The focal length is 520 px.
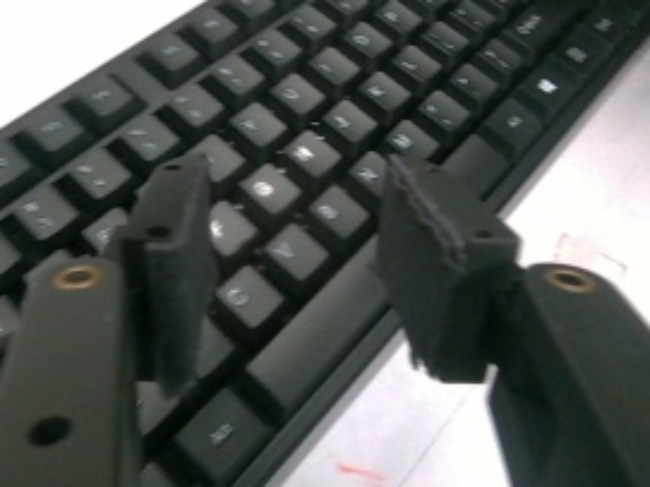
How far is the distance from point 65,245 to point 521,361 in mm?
118

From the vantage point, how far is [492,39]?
0.206 meters

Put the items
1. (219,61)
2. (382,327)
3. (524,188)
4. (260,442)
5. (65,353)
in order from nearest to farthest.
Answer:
(65,353)
(260,442)
(382,327)
(219,61)
(524,188)

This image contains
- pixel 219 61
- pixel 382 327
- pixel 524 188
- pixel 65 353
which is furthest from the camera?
pixel 524 188

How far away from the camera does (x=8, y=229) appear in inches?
5.36

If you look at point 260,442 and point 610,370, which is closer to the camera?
point 610,370

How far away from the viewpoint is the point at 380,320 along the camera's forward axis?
148mm

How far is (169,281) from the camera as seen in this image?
7.7 centimetres

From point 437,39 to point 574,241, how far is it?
0.087m

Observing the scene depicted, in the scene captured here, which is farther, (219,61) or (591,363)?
(219,61)

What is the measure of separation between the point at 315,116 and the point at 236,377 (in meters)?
0.091

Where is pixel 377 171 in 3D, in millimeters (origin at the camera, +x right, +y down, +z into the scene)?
(16, -23, 167)

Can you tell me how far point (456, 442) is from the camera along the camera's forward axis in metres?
0.149

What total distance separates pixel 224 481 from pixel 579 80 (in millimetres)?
187

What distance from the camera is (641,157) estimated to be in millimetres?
216

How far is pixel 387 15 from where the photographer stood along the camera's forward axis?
0.653 feet

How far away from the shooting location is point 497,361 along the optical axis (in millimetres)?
87

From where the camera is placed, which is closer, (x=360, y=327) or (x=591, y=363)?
(x=591, y=363)

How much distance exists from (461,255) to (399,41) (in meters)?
0.138

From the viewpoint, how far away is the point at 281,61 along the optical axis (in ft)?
0.587

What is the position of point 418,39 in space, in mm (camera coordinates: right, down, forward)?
(34, -76, 199)

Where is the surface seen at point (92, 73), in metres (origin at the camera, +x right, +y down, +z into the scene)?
(-0.077, -0.057, 0.164)

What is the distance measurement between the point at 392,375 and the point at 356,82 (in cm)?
10.0
